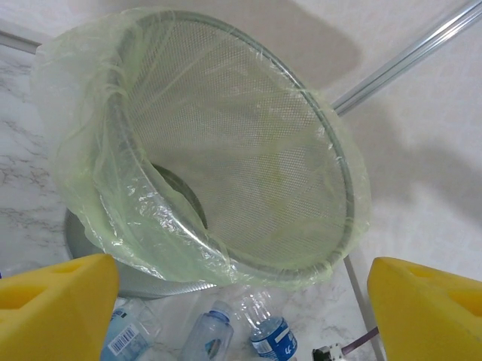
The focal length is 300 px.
Could you estimate how far the bin at column 226, row 135 is from the fingertips of the gripper, in cm? Answer: 34.4
